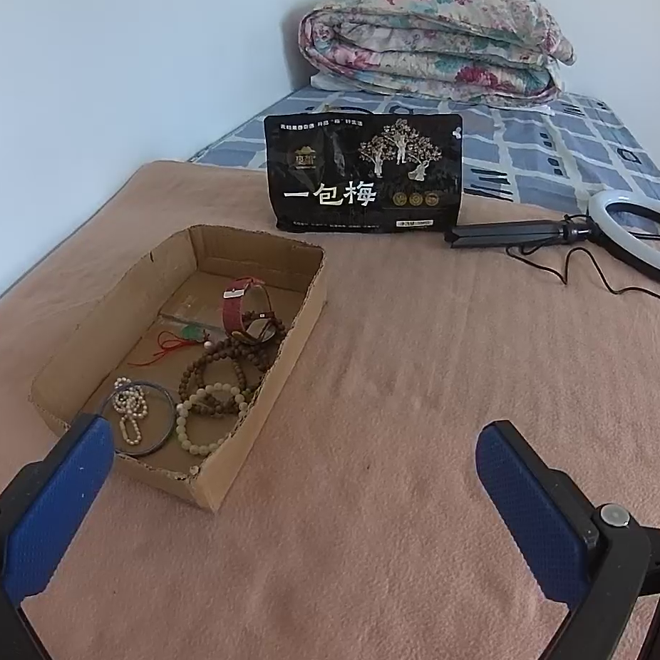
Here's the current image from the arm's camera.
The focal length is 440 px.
What's the overall length of the black snack bag at (341, 172)? Use a full sentence.
=> The estimate for the length of the black snack bag at (341, 172) is 23.6 cm.
Checking: how far is the pink blanket at (356, 577) from my camera right now? Use a full sentence.
=> From the lens, the pink blanket at (356, 577) is about 23.6 cm away.
